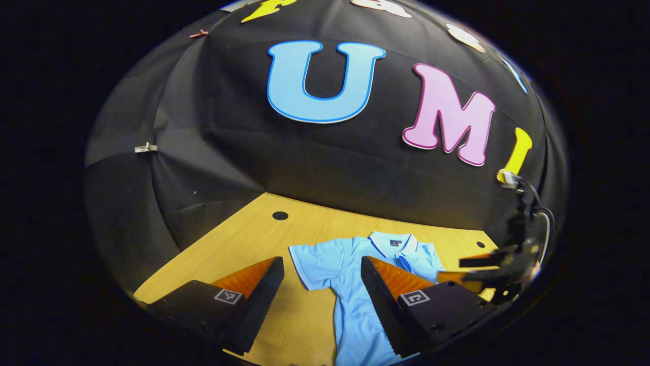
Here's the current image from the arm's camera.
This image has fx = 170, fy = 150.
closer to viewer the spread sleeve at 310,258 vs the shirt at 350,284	shirt
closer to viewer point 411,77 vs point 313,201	point 411,77
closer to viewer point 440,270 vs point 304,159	point 440,270
